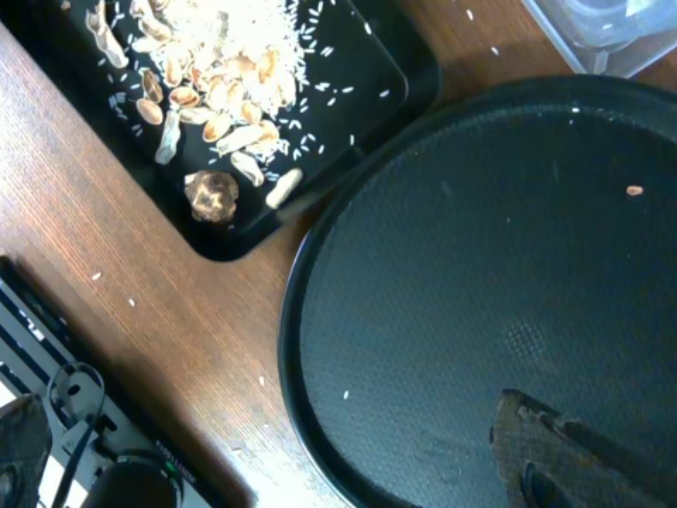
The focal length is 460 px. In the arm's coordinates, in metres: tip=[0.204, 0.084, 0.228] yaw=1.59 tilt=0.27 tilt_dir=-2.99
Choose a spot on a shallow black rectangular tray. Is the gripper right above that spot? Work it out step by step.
Shallow black rectangular tray: pixel (381, 61)
Where the gripper would land: (285, 240)
Error right in the image ≈ 0.062 m
Error up in the image ≈ 0.122 m
Image right, in the arm's axes = (cos(yaw), sin(yaw)) = (cos(1.59), sin(1.59)) = (-0.019, 1.000)
Image up, in the arm's axes = (-sin(yaw), cos(yaw)) = (-1.000, -0.019)
Move = error right × image right + error up × image up = 0.062 × (-0.019, 1.000) + 0.122 × (-1.000, -0.019) = (-0.123, 0.060) m
Goal = tip + move = (0.204, 0.084) + (-0.123, 0.060) = (0.081, 0.144) m
Distance to move = √((-0.123)² + 0.060²) = 0.137 m
Lined up (within 0.02 m)? 0.137 ≥ 0.02, so no
